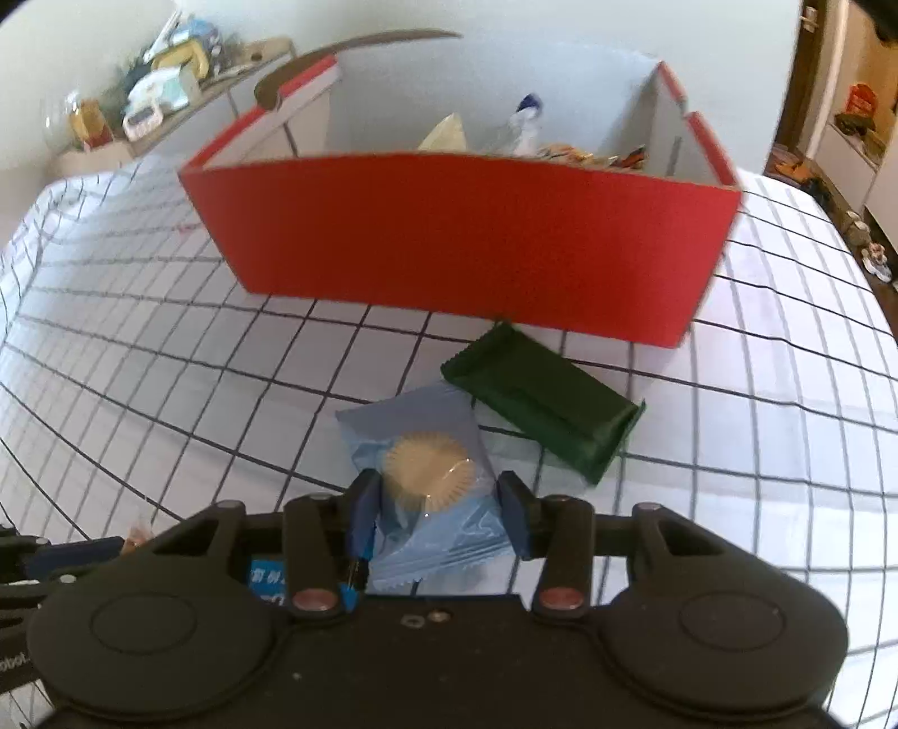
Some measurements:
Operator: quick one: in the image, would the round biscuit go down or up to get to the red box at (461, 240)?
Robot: Up.
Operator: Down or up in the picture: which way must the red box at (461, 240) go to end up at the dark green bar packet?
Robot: Down.
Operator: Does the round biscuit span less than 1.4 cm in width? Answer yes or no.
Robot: No.
